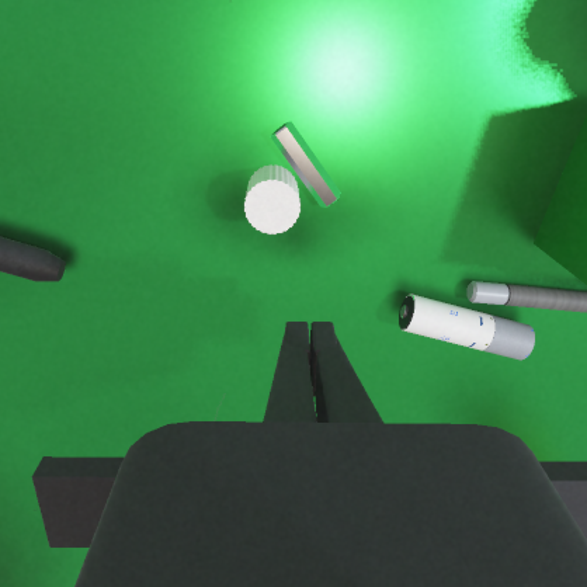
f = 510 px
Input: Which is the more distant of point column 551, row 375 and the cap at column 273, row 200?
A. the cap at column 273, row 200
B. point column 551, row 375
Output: B.
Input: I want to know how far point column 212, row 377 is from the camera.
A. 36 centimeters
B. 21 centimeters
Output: B.
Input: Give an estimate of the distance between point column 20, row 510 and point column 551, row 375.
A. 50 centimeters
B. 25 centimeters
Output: B.
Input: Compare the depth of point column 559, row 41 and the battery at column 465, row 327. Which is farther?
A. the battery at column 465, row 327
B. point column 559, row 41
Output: A.
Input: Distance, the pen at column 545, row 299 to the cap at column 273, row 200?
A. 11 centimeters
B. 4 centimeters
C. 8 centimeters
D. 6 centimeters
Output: A.
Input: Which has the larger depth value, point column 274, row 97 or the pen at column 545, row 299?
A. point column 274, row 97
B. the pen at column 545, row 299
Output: B.
